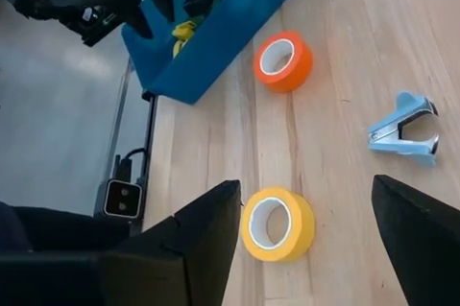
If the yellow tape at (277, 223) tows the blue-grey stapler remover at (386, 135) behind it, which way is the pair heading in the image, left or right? Left
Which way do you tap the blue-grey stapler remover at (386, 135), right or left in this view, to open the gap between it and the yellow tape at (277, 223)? Right
